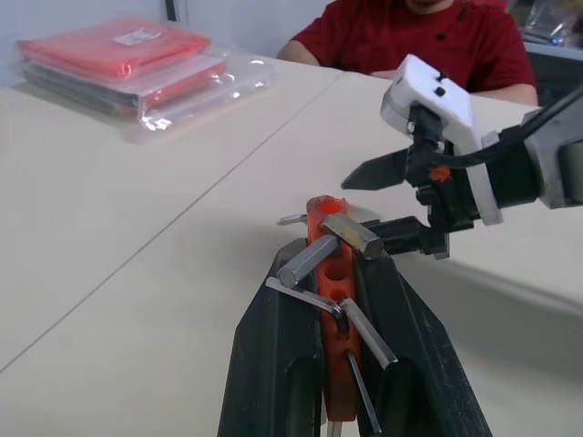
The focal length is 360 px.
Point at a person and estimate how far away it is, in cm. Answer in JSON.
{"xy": [410, 41], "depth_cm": 85.8}
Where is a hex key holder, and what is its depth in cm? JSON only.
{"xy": [331, 273], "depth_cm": 8.0}
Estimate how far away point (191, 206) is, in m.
0.31
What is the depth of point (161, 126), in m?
0.39
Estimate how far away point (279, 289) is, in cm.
6.5
